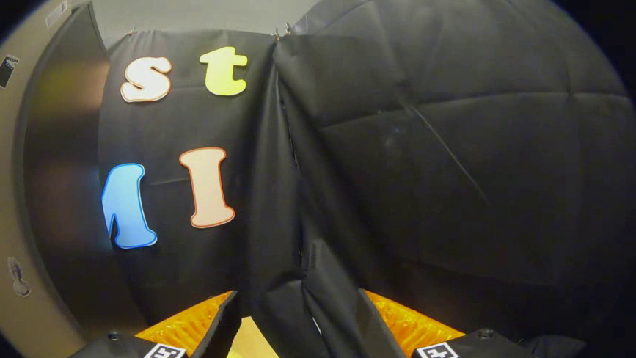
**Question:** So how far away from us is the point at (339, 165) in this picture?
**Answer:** 484 mm

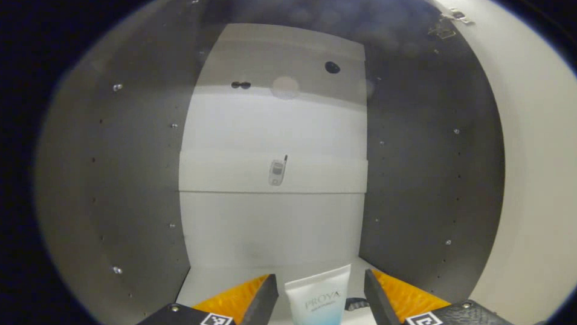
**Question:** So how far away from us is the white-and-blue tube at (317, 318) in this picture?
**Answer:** 94 mm

